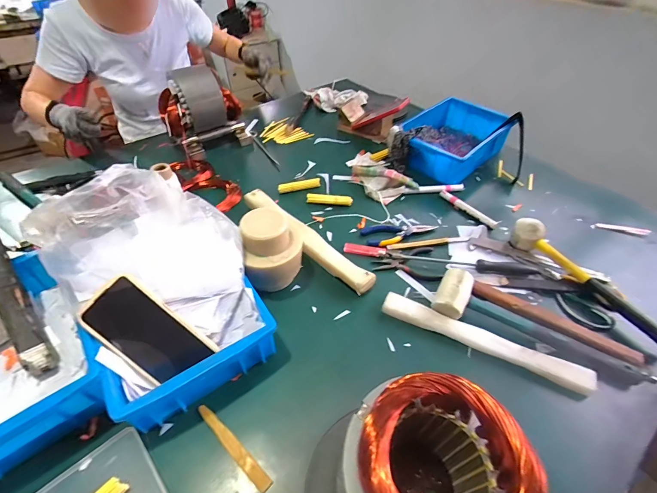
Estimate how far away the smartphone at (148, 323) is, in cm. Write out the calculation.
Opposite edges: (97, 292), (188, 368)
Physical span across the line of sight ≈ 14.8 cm
Span in the image = √((188 - 97)² + (368 - 292)²) = 119 px
Focal length ≈ 330 px
Distance from the camera = focal length × physical span / span in the image = 330 × 14.8 / 119 = 41.0 cm
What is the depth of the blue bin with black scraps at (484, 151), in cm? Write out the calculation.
Opposite edges: (399, 124), (517, 124)
Physical span across the line of sight ≈ 31.0 cm
Span in the image = 517 - 399 = 118 px
Distance from the camera = focal length × physical span / span in the image = 330 × 31.0 / 118 = 86.7 cm
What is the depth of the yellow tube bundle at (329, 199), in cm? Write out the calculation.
Opposite edges: (306, 198), (353, 201)
Physical span across the line of sight ≈ 10.5 cm
Span in the image = √((353 - 306)² + (201 - 198)²) = 47 px
Distance from the camera = focal length × physical span / span in the image = 330 × 10.5 / 47 = 73.7 cm
